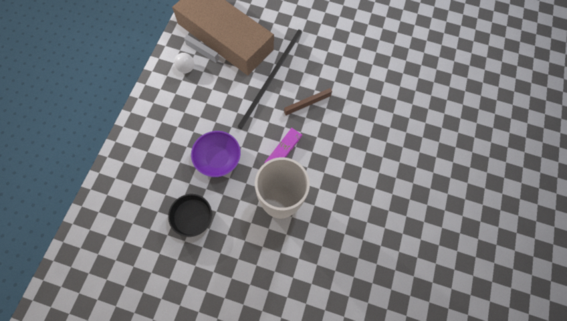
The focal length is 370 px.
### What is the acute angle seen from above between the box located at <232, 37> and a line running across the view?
39°

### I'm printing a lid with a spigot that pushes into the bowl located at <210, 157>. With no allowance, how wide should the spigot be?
9 centimetres

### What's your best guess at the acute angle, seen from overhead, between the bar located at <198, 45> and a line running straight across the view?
34°

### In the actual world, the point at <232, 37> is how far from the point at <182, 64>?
11 centimetres

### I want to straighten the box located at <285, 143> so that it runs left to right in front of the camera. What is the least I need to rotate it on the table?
55°

